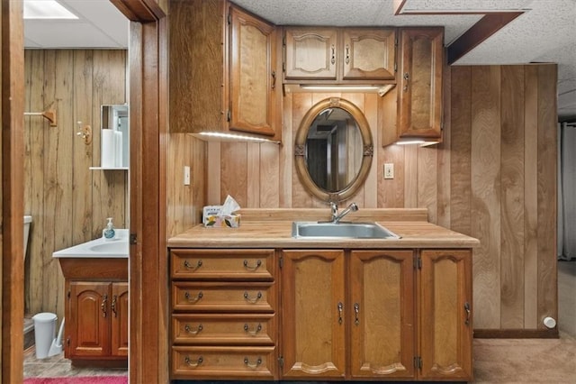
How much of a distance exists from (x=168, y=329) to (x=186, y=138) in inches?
43.3

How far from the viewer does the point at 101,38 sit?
2381 mm

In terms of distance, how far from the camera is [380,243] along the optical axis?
5.98 feet

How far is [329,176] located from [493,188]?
1.21 metres

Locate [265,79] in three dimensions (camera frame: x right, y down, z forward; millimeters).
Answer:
(-134, -681, 2090)

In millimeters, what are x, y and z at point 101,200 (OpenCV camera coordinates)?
(-1389, 64, 2559)

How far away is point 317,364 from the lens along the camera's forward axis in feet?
6.05

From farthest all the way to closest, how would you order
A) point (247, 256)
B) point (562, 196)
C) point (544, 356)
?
point (562, 196) > point (544, 356) > point (247, 256)

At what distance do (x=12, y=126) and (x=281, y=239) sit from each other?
1.26 m

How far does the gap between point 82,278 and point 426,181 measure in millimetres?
2378

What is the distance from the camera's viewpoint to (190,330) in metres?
1.84

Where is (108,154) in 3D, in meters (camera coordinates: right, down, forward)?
(-1.29, -0.27, 2.47)

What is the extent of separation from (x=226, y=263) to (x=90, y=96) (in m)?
1.72

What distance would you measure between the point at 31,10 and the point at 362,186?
2.39 m

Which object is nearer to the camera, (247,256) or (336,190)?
(247,256)

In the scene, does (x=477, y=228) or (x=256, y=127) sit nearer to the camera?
(x=256, y=127)

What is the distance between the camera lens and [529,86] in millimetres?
2523

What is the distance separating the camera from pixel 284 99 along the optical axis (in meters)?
2.50

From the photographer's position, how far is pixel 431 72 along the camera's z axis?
2.14 metres

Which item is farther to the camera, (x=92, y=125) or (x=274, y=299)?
(x=92, y=125)

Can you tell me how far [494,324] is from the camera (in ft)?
8.32

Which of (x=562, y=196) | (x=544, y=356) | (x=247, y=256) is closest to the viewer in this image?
(x=247, y=256)

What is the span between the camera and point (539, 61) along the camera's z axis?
96.3 inches
